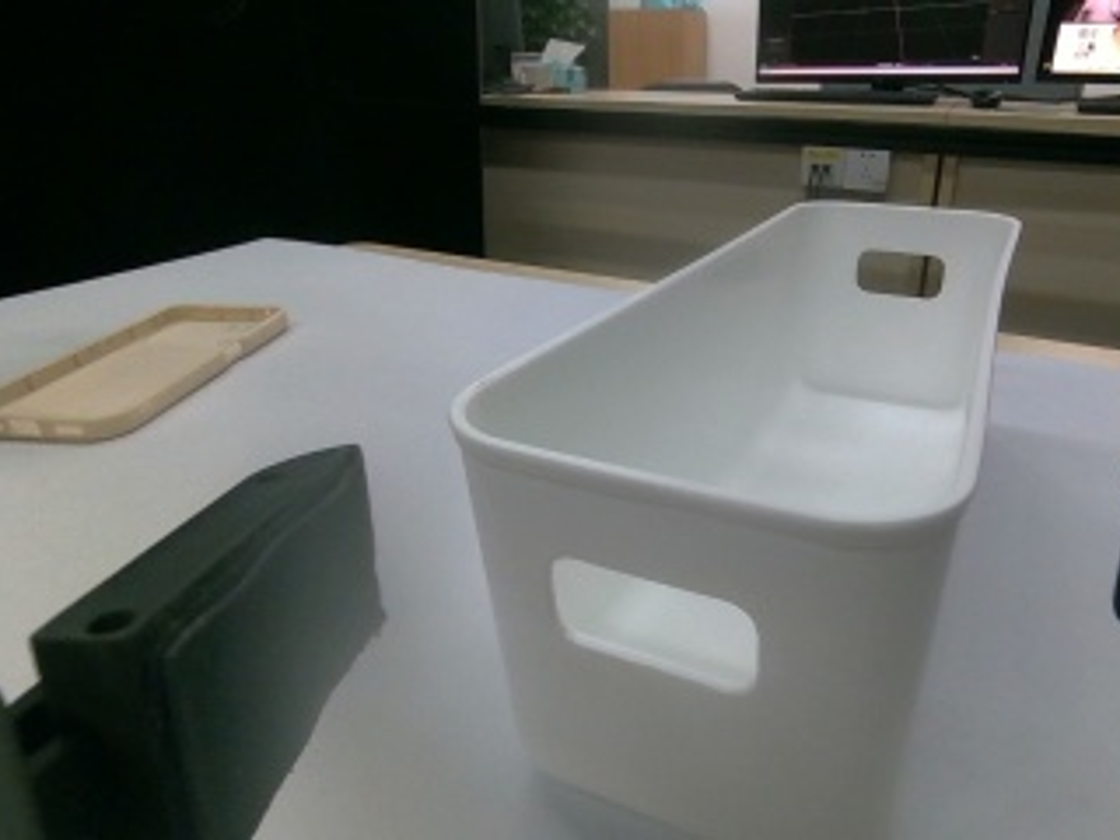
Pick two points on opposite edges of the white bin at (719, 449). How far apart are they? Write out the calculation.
Actual size ≈ 8.5 cm
Edges: (465, 459), (948, 541)
Size in pixels = √((948 - 465)² + (541 - 459)²) = 490 px
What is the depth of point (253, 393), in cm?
39.2
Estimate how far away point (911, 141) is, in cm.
111.7
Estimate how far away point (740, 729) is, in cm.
14.5
